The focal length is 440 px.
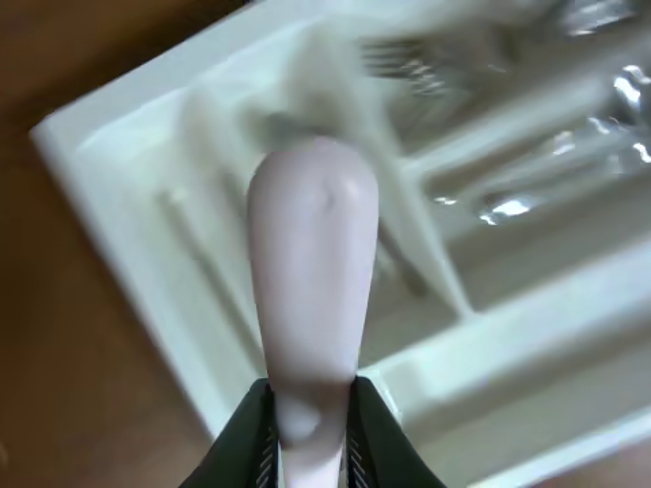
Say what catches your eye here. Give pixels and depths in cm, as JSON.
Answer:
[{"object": "white utensil handle", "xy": [312, 277], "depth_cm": 7.6}]

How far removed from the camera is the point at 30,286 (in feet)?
1.02

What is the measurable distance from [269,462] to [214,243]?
23.7cm

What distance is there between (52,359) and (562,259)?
0.37 meters

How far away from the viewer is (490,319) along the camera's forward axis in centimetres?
31.3

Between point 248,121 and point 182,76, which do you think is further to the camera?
point 248,121

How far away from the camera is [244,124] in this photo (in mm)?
293

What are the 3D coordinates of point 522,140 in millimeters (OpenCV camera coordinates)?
(132, -70, 297)

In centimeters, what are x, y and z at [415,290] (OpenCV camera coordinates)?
(6.3, 3.3, 31.0)

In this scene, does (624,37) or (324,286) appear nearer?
(324,286)

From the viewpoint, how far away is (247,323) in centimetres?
31.5

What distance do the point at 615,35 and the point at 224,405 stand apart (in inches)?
12.76

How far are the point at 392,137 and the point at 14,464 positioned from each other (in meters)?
0.37

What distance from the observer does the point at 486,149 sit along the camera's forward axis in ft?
0.98

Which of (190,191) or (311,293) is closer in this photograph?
(311,293)

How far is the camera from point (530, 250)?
0.30 metres

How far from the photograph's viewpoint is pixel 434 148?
294 millimetres

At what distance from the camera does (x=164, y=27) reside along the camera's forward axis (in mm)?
288
